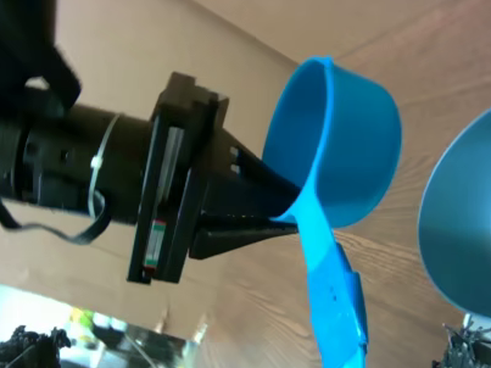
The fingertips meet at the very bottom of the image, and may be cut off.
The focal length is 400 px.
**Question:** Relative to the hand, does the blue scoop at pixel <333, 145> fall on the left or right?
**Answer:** Right.

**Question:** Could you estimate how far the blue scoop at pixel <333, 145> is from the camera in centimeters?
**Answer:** Around 16.2 centimeters.

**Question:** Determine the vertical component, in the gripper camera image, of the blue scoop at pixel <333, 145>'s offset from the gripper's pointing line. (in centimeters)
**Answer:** Up: 2.7 centimeters.

